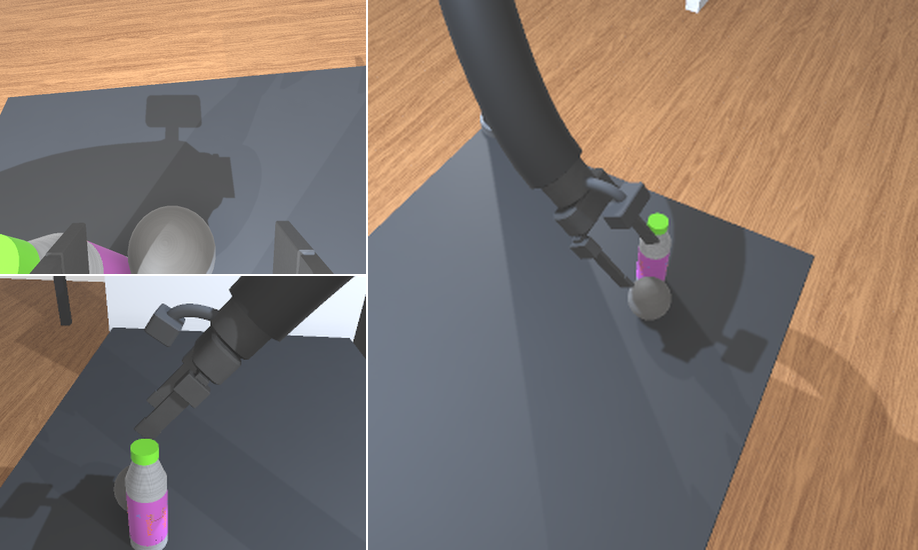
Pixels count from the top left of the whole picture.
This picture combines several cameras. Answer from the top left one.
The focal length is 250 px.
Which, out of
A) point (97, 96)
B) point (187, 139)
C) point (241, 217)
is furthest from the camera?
point (97, 96)

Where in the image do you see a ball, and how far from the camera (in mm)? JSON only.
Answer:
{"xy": [172, 243], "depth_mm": 162}

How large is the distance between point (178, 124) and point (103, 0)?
7.042 feet

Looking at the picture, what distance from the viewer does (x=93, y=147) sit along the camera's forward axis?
11.32 inches

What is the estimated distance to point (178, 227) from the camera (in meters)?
0.169

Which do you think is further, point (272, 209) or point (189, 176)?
point (189, 176)

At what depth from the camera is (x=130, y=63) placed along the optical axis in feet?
5.176

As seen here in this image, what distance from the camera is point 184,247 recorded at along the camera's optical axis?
0.162m

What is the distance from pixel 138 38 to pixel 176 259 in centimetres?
175.4

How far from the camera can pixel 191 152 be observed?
0.271 meters

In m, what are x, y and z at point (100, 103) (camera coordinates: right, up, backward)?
(-0.107, 0.043, -0.322)

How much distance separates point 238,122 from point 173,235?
16.2 centimetres

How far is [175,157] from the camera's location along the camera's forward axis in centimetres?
27.0

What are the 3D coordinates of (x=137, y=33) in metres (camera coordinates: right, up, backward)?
(-0.319, 0.730, -1.739)

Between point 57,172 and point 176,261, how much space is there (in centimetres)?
18.3

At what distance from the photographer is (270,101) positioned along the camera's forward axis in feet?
0.970

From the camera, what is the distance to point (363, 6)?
64.32 inches

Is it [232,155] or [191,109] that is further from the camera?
[191,109]
